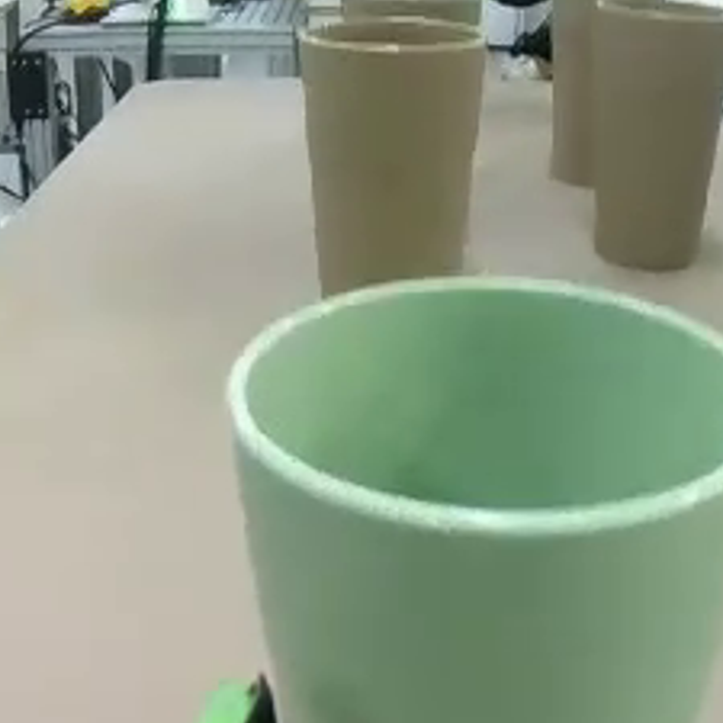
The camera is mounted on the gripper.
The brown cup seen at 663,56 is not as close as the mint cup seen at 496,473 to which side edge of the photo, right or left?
left
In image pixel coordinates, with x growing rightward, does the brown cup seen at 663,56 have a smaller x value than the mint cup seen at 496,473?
no
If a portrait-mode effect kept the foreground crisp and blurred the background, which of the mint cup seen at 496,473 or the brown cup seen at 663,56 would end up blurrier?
the brown cup
